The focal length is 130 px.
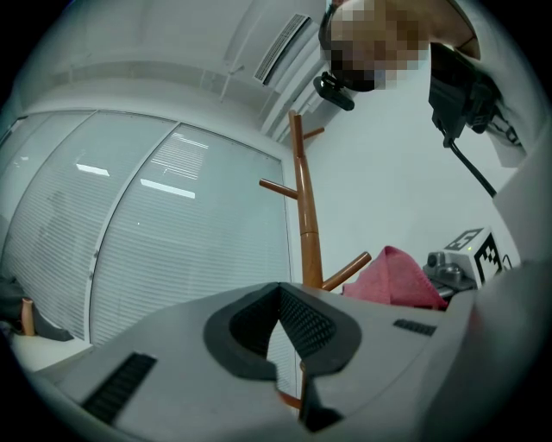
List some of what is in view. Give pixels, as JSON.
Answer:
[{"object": "cloth", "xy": [394, 279]}]

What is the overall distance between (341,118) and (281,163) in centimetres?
74.5

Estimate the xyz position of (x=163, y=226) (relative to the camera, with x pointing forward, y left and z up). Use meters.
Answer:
(0.503, 0.545, -0.031)

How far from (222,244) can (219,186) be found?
1.185ft

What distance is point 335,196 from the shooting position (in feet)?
3.021

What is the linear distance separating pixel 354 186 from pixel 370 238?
0.371 m

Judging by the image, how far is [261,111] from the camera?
1305 mm

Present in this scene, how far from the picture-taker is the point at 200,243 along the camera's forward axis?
1.913 feet

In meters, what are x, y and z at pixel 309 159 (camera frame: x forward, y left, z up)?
(1.286, -0.332, 0.646)

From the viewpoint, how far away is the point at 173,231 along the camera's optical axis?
52.6 cm

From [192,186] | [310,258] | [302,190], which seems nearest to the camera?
[310,258]

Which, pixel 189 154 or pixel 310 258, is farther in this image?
pixel 189 154

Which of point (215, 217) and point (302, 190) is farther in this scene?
point (215, 217)

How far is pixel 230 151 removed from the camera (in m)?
0.914

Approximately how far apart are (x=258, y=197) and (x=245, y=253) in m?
0.402

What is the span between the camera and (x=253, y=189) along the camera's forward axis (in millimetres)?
896

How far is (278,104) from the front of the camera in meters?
1.008

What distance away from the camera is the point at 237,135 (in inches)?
40.51
